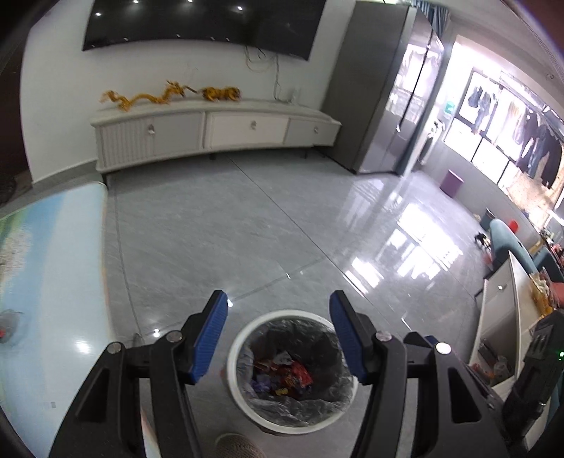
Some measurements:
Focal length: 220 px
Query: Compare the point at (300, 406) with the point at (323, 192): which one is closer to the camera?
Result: The point at (300, 406).
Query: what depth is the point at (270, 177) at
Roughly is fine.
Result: Approx. 1355 mm.
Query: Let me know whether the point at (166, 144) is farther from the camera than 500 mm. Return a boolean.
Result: True
